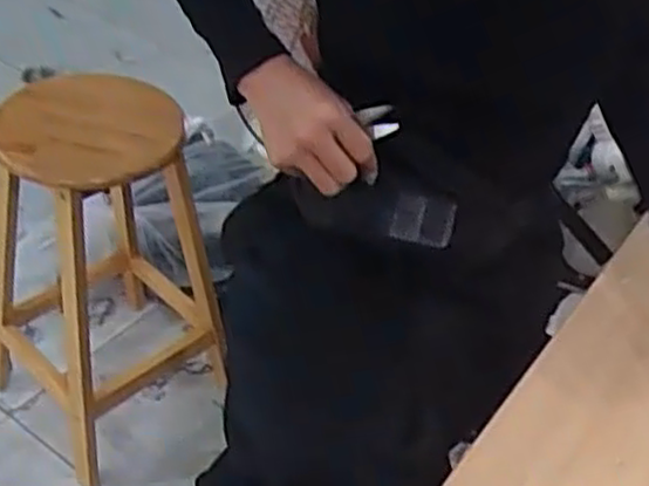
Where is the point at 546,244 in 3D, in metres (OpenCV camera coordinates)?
(0.237, 0.001, 0.908)

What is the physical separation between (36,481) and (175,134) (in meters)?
0.660

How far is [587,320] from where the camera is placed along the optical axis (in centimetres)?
86.2

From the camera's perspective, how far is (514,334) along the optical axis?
2.792 ft

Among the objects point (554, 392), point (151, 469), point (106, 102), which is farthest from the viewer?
point (151, 469)

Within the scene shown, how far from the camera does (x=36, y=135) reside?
1262 mm

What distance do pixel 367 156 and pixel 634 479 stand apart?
0.369 metres

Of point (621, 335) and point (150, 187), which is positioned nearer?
point (621, 335)

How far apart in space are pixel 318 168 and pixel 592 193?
68.1 centimetres

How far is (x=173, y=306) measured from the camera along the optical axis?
5.469 ft

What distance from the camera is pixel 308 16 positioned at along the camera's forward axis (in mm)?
1294

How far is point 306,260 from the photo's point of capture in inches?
34.69

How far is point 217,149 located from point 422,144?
1.190 meters

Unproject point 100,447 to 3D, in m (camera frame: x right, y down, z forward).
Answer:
(-0.395, 0.361, 1.526)

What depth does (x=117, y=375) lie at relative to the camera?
1.607 meters

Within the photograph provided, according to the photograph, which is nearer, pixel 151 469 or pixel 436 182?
pixel 436 182

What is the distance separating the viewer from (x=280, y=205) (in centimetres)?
91.3

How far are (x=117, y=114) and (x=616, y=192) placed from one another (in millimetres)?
758

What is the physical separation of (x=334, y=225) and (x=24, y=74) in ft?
5.030

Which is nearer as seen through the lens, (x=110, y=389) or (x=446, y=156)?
(x=446, y=156)

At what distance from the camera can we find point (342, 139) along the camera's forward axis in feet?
2.554

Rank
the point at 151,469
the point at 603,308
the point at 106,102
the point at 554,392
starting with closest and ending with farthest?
the point at 554,392 → the point at 603,308 → the point at 106,102 → the point at 151,469

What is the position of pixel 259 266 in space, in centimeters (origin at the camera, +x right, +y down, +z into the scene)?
(-6.4, 2.3, 85.3)
